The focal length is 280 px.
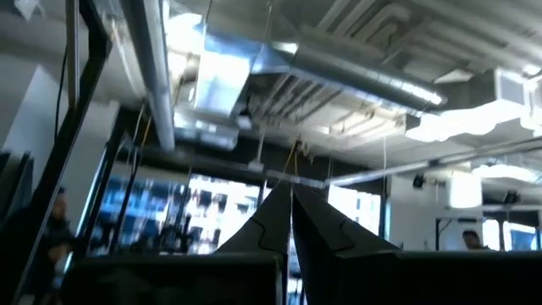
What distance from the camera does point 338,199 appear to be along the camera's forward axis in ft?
12.472

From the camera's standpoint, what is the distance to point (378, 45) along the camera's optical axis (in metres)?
1.932

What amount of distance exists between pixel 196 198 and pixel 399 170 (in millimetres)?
2497

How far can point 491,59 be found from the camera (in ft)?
6.194

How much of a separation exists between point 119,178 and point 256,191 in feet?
5.343

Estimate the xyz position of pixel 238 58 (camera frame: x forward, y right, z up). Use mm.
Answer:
(2108, -236, 703)

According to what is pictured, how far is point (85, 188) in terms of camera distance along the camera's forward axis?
275.3 centimetres

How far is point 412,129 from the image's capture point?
8.103 ft

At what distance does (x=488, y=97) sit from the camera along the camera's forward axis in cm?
196.6

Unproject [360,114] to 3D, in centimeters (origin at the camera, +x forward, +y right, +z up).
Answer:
(278.4, 92.1, 36.3)

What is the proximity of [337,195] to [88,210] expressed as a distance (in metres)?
2.956

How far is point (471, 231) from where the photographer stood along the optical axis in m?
3.497

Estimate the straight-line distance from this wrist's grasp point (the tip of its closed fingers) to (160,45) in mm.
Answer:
1955

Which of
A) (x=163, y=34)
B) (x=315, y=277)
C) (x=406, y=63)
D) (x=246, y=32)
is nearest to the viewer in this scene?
(x=315, y=277)

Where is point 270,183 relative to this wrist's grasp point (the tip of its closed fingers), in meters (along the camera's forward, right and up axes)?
(3.583, 0.007, -0.418)

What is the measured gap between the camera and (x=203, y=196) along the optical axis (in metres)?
3.434

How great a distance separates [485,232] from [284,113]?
9.846ft

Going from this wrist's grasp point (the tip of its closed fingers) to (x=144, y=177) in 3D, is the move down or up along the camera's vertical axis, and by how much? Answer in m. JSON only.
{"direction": "down", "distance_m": 0.302}

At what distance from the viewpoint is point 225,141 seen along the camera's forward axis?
3527 millimetres

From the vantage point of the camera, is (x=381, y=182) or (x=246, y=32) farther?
(x=381, y=182)

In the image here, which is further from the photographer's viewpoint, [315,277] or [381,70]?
[381,70]

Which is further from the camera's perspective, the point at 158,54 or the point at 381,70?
the point at 381,70

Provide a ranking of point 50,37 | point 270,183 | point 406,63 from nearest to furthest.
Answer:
point 406,63 → point 50,37 → point 270,183

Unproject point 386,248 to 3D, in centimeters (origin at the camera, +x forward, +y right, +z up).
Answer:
(5.9, 2.5, -2.1)

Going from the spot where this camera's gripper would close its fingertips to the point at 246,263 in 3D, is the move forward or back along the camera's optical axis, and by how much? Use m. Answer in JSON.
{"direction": "back", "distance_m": 0.074}

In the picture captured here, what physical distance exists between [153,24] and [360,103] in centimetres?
186.5

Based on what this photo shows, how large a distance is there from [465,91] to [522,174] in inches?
76.86
